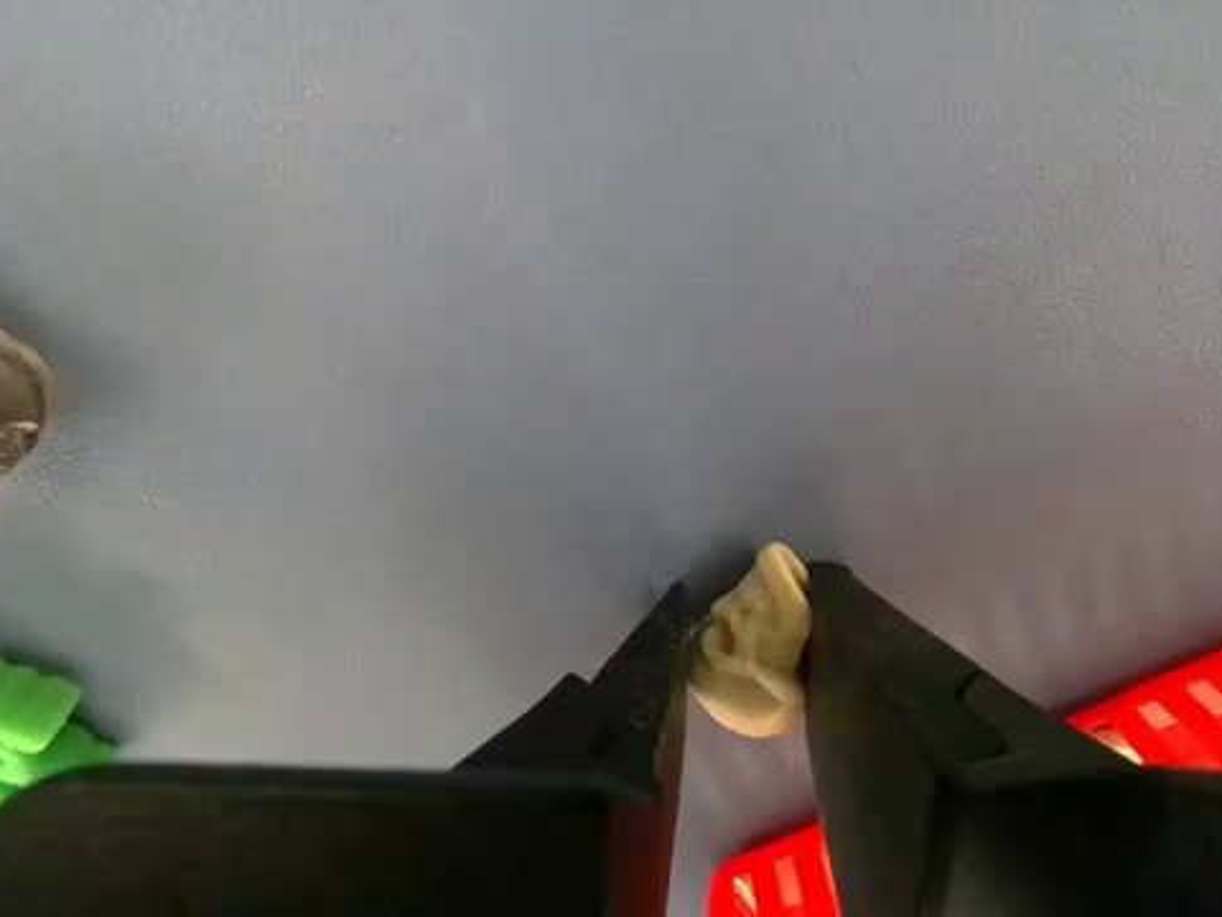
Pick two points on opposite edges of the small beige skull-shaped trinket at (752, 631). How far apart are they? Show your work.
Actual size ~ 2.2 cm
Edge pixels: (742, 734), (760, 551)
Size in pixels = sqrt((760 - 742)**2 + (734 - 551)**2) = 184 px
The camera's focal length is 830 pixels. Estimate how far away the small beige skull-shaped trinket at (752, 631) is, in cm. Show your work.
Distance from the camera = focal length * actual size / size in pixels = 830 * 2.2 / 184 = 9.9 cm
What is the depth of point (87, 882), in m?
0.037
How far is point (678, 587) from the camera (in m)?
0.098
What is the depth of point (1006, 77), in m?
0.080
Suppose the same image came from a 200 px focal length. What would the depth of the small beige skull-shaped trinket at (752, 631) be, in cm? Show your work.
Distance from the camera = focal length * actual size / size in pixels = 200 * 2.2 / 184 = 2.4 cm
